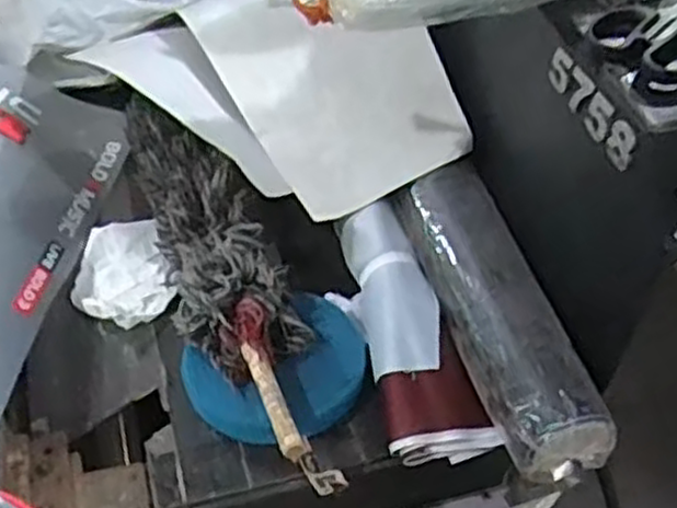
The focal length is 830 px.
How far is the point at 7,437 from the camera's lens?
0.577 m

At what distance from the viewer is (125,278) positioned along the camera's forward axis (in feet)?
2.413

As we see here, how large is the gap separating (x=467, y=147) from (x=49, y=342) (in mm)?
395

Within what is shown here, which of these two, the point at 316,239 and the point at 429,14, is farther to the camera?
the point at 316,239

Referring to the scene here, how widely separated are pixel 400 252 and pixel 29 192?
12.96 inches

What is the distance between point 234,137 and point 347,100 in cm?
10.7

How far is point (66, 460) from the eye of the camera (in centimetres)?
59.5

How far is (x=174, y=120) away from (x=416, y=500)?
0.426 metres

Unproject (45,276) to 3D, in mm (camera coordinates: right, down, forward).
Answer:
(-238, 20, 680)

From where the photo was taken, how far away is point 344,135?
0.756 meters

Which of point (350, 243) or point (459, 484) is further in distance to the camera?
point (459, 484)

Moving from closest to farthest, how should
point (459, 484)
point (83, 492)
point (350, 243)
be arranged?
point (83, 492) → point (350, 243) → point (459, 484)

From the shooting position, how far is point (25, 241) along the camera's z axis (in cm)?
69.0

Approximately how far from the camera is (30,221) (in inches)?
27.89

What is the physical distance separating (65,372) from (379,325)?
255mm

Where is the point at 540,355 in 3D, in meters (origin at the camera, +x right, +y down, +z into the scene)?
(0.144, 0.073, 0.579)

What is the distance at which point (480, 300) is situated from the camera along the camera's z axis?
2.058ft

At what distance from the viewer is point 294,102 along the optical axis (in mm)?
761

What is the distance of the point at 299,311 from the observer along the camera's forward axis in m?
0.658

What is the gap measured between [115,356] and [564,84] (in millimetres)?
407

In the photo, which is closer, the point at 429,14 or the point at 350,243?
the point at 429,14

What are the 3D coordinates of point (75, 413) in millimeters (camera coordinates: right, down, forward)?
(-205, 125, 639)

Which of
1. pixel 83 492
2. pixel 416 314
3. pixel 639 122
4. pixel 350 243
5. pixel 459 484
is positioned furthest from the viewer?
pixel 459 484
